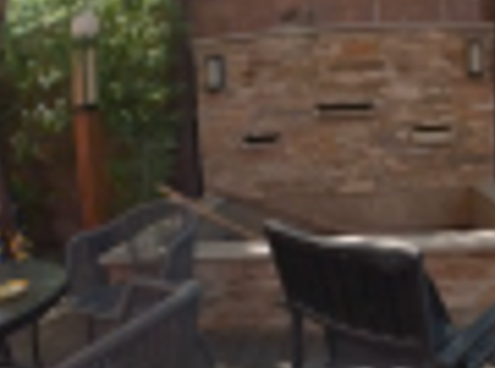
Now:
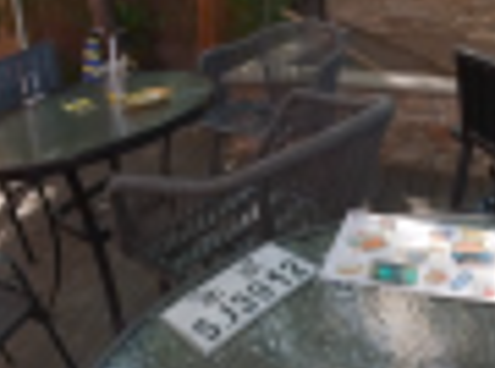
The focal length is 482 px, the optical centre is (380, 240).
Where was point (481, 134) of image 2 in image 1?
[303, 303]
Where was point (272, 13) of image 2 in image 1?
[149, 189]
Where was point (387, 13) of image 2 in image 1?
[261, 177]
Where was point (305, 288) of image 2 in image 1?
out of view
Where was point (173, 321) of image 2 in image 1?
out of view
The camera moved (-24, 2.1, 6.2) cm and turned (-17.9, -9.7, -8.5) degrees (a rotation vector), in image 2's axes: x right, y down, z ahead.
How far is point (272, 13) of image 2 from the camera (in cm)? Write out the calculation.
Match in image 1: (149, 189)
Lens distortion: too large to triangulate
Estimated depth ≈ 337.8 cm
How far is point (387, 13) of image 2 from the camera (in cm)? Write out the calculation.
Match in image 1: (261, 177)
Lens distortion: too large to triangulate
Estimated depth ≈ 376.8 cm
